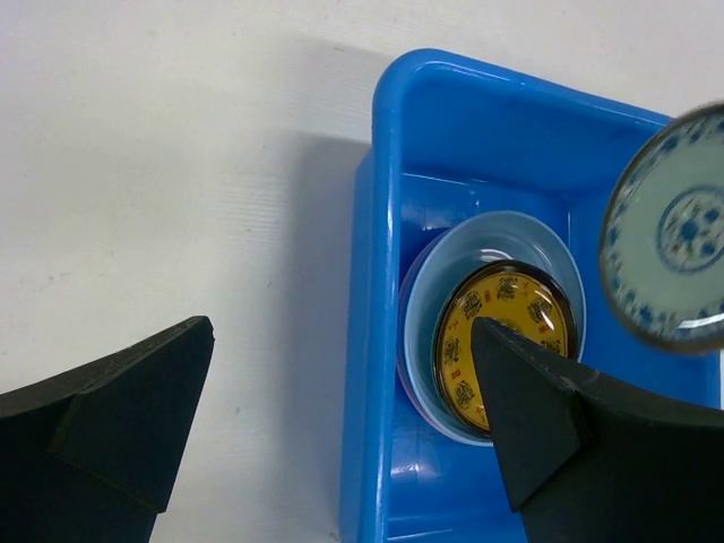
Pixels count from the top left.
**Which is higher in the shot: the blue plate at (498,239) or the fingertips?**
the blue plate at (498,239)

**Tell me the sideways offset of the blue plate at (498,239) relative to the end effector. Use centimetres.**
12.1 right

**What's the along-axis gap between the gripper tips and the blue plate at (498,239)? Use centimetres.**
18.4

